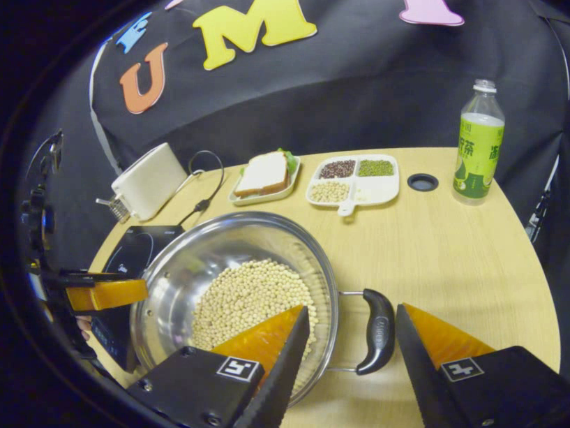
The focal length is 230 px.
Between the pot seen at (208, 251) and the point at (472, 260), the one that comes first in depth is the point at (472, 260).
The z-distance from the camera to the point at (349, 227) is 31.1 centimetres.
Taking depth into account, the pot seen at (208, 251) and the point at (303, 297) are 15.4 centimetres apart.
Between the point at (280, 274) and the point at (303, 297), the object deeper in the scene is the point at (280, 274).
Depth-wise, of the point at (441, 68) and the point at (281, 382), the nearer is the point at (281, 382).
The 3D distance between the point at (349, 227) and the point at (312, 224) comes to 6.2 centimetres.
The camera sees the point at (312, 224) at a depth of 34.6 centimetres.
